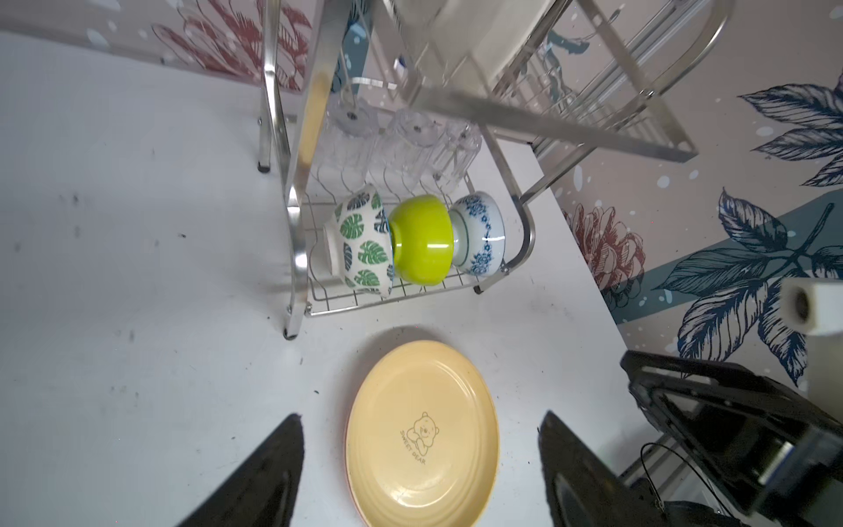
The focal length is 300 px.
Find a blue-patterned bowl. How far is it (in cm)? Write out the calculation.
Location: (475, 213)
Endpoints: (474, 193), (481, 276)
Span in the image = sqrt((481 - 474)^2 + (276 - 193)^2) = 83 px
Actual span: about 10.6 cm
Distance = focal length * actual span / span in the image = 300 * 10.6 / 83 = 38.3 cm
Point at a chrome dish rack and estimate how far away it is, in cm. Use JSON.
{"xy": [519, 108], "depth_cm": 13.2}
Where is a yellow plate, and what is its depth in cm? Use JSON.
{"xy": [423, 421], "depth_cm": 36.1}
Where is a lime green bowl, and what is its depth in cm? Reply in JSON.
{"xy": [419, 220], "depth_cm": 34.0}
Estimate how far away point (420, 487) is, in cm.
32.9
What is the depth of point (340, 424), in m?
0.337
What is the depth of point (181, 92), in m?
0.417
